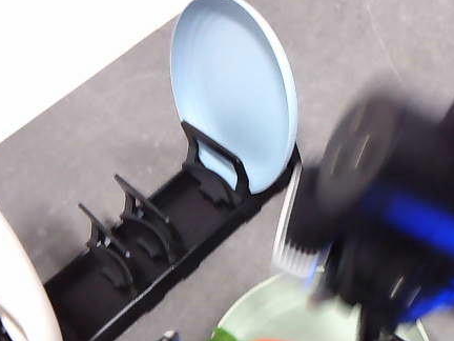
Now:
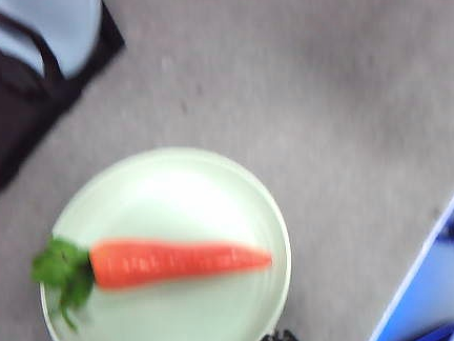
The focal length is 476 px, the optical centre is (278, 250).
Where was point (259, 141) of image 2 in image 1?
hidden
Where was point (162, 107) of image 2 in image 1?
hidden
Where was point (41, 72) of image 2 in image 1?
[233, 187]
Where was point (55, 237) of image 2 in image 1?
[219, 329]
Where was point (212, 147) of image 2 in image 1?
hidden
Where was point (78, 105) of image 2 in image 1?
[255, 217]
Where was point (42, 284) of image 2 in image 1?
out of view
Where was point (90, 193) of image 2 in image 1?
[255, 295]
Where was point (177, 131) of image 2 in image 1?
hidden
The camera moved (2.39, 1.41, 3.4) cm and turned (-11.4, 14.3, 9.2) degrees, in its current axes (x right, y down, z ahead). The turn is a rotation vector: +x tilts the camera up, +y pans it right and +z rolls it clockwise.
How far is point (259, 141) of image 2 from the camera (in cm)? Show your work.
Same point in image 1: hidden, so can't triangulate
Estimated depth ≈ 43.9 cm
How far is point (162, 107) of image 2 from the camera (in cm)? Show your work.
Same point in image 1: hidden, so can't triangulate
Estimated depth ≈ 46.0 cm
